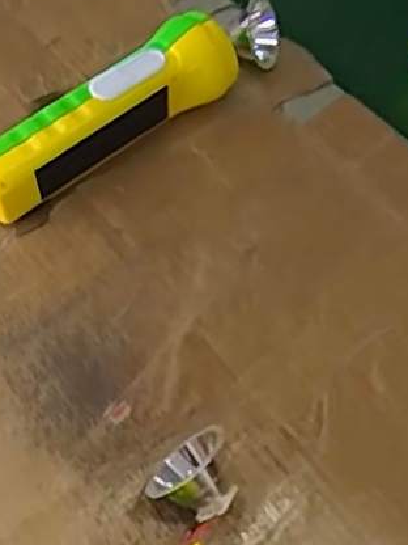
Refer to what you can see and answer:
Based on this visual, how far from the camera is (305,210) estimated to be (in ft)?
1.543

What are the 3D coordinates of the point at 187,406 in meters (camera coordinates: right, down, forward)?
(-0.008, 0.066, 0.401)

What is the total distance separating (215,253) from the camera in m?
0.449

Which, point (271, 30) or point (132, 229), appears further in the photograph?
point (271, 30)

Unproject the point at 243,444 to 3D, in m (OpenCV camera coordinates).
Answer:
(0.019, 0.082, 0.396)

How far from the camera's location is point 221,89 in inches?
19.18

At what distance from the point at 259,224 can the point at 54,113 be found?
0.428 ft

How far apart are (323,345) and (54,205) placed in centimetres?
16.6

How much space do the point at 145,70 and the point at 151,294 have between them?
127mm

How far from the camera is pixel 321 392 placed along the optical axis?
1.357 feet

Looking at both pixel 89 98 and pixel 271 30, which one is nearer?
pixel 89 98

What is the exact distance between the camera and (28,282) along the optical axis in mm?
430

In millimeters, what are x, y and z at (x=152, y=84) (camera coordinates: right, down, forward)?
(-29, -105, 448)

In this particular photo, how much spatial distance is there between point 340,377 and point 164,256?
11.3 centimetres

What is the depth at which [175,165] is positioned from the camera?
47.6 centimetres

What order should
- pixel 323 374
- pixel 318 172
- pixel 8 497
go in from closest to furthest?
pixel 8 497, pixel 323 374, pixel 318 172

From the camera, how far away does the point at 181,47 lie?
0.456 meters

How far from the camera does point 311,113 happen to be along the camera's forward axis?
507mm

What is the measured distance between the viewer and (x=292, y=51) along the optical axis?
0.530 meters

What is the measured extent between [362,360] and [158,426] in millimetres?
110

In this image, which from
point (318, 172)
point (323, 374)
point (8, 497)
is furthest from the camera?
point (318, 172)

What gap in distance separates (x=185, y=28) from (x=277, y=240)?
0.438ft

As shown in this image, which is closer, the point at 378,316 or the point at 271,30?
the point at 378,316
